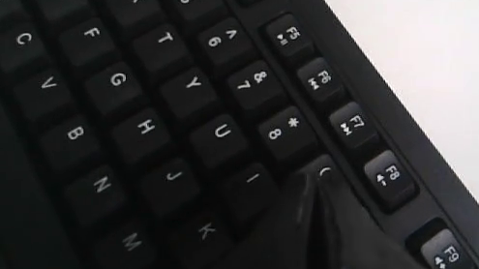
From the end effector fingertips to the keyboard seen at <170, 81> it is 71mm.
